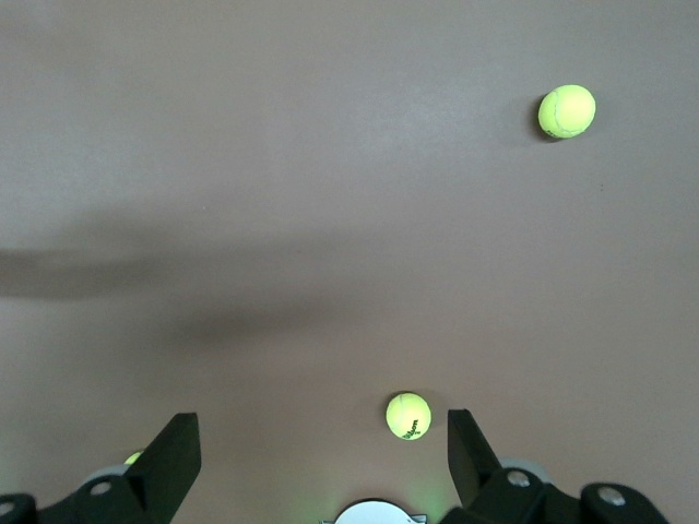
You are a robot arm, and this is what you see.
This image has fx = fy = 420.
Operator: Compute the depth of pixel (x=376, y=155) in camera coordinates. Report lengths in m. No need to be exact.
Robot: 0.60
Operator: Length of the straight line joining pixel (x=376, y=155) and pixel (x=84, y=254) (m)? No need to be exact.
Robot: 0.47
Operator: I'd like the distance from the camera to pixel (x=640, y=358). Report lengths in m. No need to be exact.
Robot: 0.65
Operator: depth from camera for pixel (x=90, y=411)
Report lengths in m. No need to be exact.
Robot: 0.70
